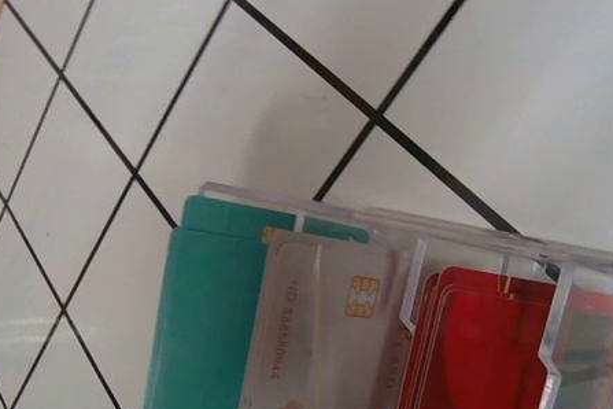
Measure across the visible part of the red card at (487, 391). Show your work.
Real span ≈ 3.2 cm
Edges: (406, 373), (540, 403)
Span in the image = √((540 - 406)² + (403 - 373)²) = 137 px
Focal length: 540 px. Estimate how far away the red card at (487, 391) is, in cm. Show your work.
Depth = focal length · real span / span in the image = 540 · 3.2 / 137 = 12.6 cm
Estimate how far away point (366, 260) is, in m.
0.141
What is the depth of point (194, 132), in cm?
25.3
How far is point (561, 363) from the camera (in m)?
0.126
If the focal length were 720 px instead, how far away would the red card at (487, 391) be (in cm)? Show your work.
Depth = focal length · real span / span in the image = 720 · 3.2 / 137 = 16.8 cm
